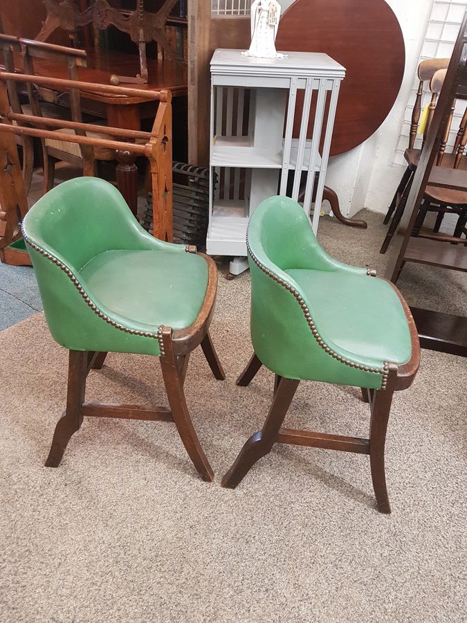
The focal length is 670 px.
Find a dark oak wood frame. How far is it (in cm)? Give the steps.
Pixel: (325, 439)
Edges: (223, 477), (414, 377)
Span in pixels = √((414 − 223)² + (477 − 377)²) = 216 px
Actual span ≈ 52.8 cm
Depth = focal length × actual span / span in pixels = 670 × 52.8 / 216 = 163.8 cm
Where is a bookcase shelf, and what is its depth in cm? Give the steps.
Pixel: (266, 136)
Edges: (231, 269), (295, 53)
Span in pixels = √((295 − 231)² + (269 − 53)²) = 225 px
Actual span ≈ 85.1 cm
Depth = focal length × actual span / span in pixels = 670 × 85.1 / 225 = 253.4 cm
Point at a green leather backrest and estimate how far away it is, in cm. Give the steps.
Pixel: (284, 309)
Edges: (264, 201), (317, 379)
Span in pixels = √((317 − 264)² + (379 − 201)²) = 186 px
Actual span ≈ 42.6 cm
Depth = focal length × actual span / span in pixels = 670 × 42.6 / 186 = 153.5 cm
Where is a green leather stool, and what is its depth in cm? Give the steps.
Pixel: (322, 335)
Edges: (283, 196), (380, 509)
Span in pixels = √((380 − 283)² + (509 − 196)²) = 328 px
Actual span ≈ 77.0 cm
Depth = focal length × actual span / span in pixels = 670 × 77.0 / 328 = 157.3 cm
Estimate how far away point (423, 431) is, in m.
1.94
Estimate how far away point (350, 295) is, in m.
1.67
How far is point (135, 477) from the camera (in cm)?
174.6
